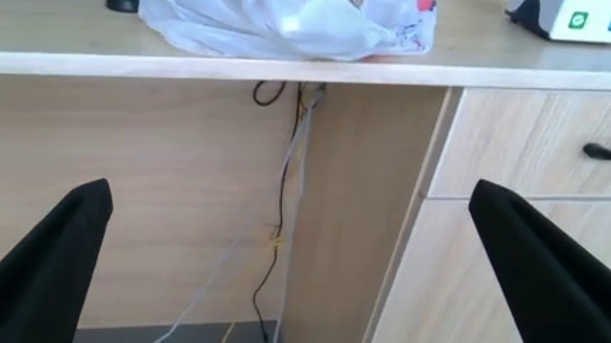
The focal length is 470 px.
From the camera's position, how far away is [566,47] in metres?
0.545

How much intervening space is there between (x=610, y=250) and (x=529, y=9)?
335 mm

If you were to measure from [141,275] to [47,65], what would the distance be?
85.3 cm

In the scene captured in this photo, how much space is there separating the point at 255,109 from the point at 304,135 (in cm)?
10.8

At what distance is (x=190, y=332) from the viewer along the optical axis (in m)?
1.200

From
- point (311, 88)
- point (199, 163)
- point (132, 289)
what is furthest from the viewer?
point (132, 289)

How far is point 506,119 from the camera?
1.611 feet

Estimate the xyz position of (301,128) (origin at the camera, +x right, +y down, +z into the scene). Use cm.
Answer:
(-1.2, -8.2, 92.3)

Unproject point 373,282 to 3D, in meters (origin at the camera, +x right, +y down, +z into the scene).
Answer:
(0.092, 0.156, 0.645)

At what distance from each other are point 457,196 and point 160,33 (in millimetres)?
358

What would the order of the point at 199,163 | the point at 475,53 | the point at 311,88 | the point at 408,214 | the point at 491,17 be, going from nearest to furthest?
the point at 475,53 < the point at 408,214 < the point at 491,17 < the point at 311,88 < the point at 199,163

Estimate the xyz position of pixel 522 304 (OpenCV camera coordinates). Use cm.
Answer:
(4.9, 3.1, 10.9)

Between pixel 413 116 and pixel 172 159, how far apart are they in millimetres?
575

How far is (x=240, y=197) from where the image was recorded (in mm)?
1039

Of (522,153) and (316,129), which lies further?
(316,129)

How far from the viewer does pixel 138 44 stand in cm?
40.4

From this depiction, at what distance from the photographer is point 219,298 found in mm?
1205

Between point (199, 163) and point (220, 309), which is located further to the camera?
point (220, 309)

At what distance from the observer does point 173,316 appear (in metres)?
1.218

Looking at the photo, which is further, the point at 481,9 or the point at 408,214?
the point at 481,9

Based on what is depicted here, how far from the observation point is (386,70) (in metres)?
0.427

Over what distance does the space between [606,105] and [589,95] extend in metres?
0.027

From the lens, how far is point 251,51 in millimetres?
395
